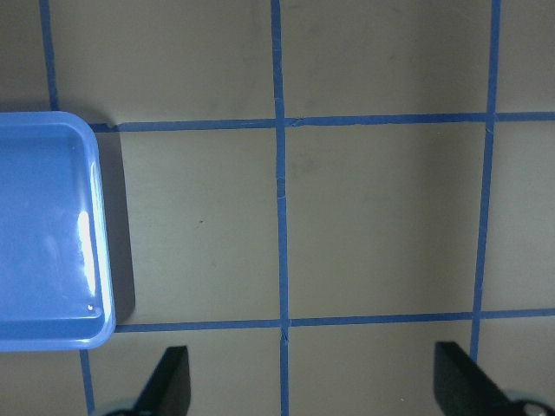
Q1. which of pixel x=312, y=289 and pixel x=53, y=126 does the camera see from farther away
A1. pixel x=312, y=289

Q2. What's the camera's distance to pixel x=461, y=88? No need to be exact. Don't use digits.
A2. eighteen inches

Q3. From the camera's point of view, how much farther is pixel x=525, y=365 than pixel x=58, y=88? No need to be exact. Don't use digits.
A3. three inches

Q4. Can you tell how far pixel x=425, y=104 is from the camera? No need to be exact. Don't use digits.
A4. eighteen inches

